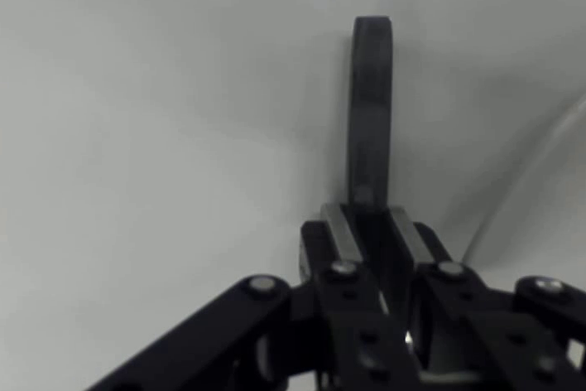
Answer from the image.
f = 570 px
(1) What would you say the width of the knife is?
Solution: 1.2 cm, roughly.
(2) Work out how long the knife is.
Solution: 5.2 cm or so.
